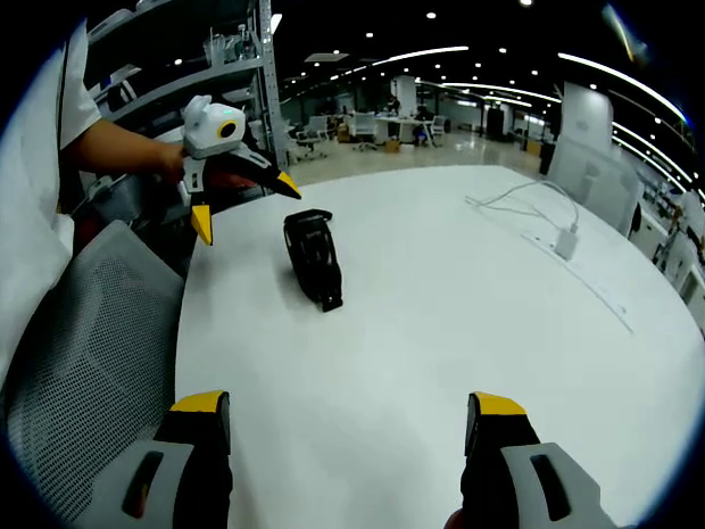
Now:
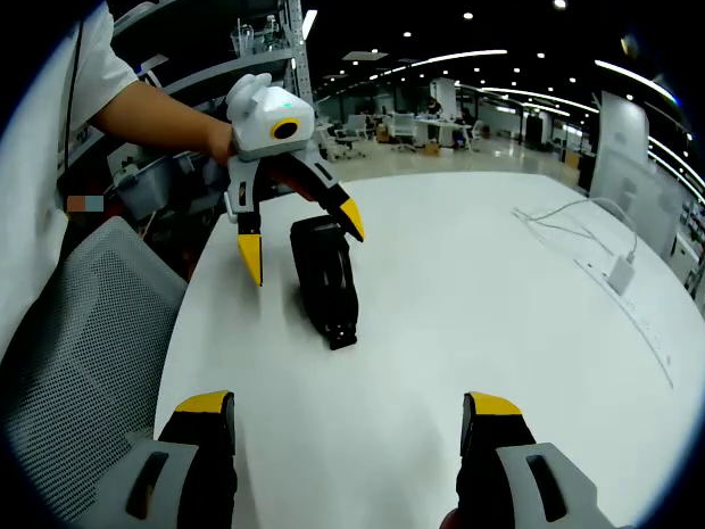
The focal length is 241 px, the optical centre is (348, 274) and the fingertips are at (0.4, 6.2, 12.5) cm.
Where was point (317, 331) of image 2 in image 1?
[310, 299]
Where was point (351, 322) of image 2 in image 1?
[337, 289]
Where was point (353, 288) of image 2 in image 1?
[336, 263]
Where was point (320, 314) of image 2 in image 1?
[313, 284]
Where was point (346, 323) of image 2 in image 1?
[333, 290]
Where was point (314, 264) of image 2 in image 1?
[305, 246]
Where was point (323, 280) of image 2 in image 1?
[316, 256]
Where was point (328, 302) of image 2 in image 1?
[318, 275]
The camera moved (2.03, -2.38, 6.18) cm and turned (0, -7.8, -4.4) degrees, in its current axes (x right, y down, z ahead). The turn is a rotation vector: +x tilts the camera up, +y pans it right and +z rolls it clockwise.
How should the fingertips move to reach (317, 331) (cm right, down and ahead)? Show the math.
In image 1: (310, 299)
Lens distortion: small
Without the rotation = (310, 299) rotated by (0, 7.8, 4.4) degrees = (341, 297)
Disparity in y = 297 - 331 = -34 px
Pixels from centre = 297 - 274 = 23 px
Depth = (focal length · move down - pixels from centre · move ahead) / disparity = (241 · (-2.38) - 23 · 6.18) / (-34) = (-573.58 - 142.14) / (-34) = -715.72 / (-34) = 21.1 cm
Right of the camera = (x - centre x) · depth / focal length = (317 - 348) · 21.1 / 241 = -2.7 cm
Down from the camera = (y - centre y) · depth / focal length = (331 - 274) · 21.1 / 241 = 5.0 cm
From the fingertips = (right, down, depth) - fingertips = (-2.7, 5.0, 21.1) - (0.4, 6.2, 12.5) = (-3.1, -1.2, 8.6) cm
Between the fingers? no
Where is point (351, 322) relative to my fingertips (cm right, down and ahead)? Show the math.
In image 1: (337, 289)
Lens distortion: small
Without the rotation = (337, 289) rotated by (0, 7.8, 4.4) degrees = (369, 289)
Disparity in y = 289 - 322 = -33 px
Pixels from centre = 289 - 274 = 15 px
Depth = (focal length · move down - pixels from centre · move ahead) / disparity = (241 · (-2.38) - 15 · 6.18) / (-33) = (-573.58 - 92.7) / (-33) = -666.28 / (-33) = 20.2 cm
Right of the camera = (x - centre x) · depth / focal length = (351 - 348) · 20.2 / 241 = 0.3 cm
Down from the camera = (y - centre y) · depth / focal length = (322 - 274) · 20.2 / 241 = 4.0 cm
From the fingertips = (right, down, depth) - fingertips = (0.3, 4.0, 20.2) - (0.4, 6.2, 12.5) = (-0.1, -2.2, 7.7) cm
Between the fingers? no
